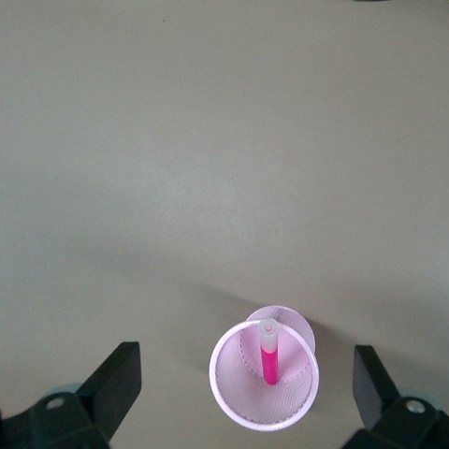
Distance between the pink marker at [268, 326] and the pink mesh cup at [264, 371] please 93 millimeters
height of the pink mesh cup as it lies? 110 millimeters
